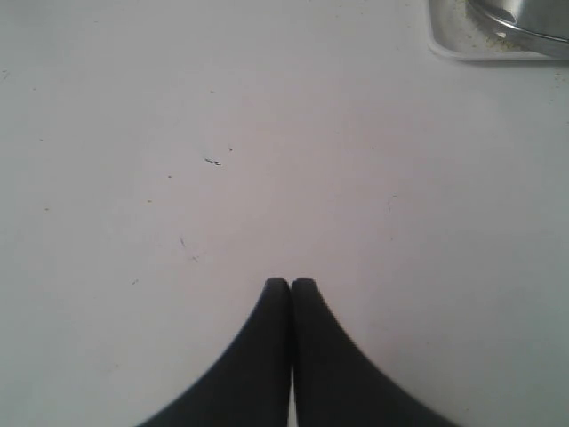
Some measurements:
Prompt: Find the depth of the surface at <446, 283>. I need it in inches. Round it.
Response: 9 inches

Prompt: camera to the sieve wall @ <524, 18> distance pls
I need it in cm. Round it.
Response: 35 centimetres

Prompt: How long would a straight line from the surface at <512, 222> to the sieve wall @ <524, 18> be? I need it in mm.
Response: 192 millimetres

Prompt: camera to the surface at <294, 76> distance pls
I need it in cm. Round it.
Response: 37 centimetres

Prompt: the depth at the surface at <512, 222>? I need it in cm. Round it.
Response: 26 centimetres

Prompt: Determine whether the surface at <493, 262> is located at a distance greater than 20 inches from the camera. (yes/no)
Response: no

